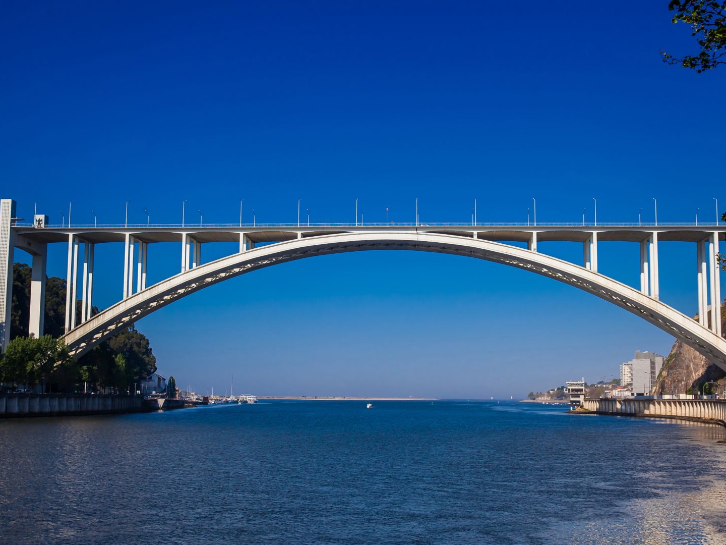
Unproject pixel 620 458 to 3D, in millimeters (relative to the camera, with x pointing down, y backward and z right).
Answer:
(8271, -35742, 11483)

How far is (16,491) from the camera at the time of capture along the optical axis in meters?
24.1

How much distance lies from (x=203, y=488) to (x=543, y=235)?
141ft

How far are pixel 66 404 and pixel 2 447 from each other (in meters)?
39.0

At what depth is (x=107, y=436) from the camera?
4761 cm

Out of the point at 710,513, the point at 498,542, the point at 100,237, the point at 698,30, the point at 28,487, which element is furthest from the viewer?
the point at 100,237

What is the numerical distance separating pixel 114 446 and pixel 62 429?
14473mm

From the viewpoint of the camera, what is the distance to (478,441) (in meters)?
49.5

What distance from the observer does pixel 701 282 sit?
5975 centimetres

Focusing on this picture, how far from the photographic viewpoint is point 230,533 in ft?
60.5

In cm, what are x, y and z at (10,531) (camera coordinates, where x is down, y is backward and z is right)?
(579, -1822, -788)

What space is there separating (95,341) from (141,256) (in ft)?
28.5

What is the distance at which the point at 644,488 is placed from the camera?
25.3m

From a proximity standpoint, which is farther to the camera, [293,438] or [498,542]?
[293,438]

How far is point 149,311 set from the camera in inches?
2613

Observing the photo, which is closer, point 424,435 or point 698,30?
point 698,30

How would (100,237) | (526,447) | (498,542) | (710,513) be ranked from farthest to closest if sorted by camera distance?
(100,237) → (526,447) → (710,513) → (498,542)

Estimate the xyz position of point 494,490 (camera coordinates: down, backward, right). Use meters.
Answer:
(6.85, -25.31, 4.15)

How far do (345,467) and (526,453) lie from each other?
36.2ft

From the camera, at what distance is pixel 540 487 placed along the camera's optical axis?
26.0 meters

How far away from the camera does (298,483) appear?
27.3m

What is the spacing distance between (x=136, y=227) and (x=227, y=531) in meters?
49.1

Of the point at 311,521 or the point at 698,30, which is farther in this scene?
the point at 311,521
